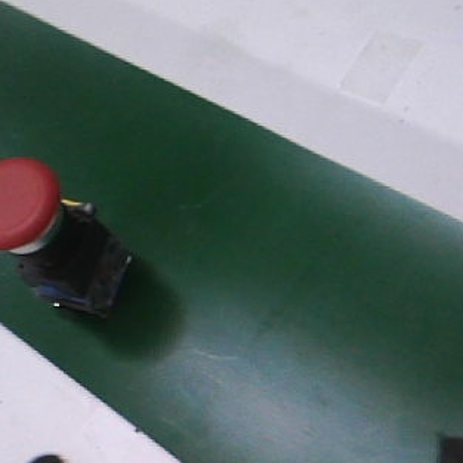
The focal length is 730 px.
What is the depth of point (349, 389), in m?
0.289
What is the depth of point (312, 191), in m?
0.327
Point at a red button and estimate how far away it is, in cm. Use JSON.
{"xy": [14, 201], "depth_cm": 26.0}
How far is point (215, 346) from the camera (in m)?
0.310
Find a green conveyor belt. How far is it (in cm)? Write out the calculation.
Pixel: (309, 324)
Edge pixels: (168, 449), (312, 153)
Apparent span = √((312 - 168)² + (449 - 153)²) = 329 px
Physical span ≈ 14.6 cm
Depth = focal length × physical span / apparent span = 730 × 14.6 / 329 = 32.4 cm
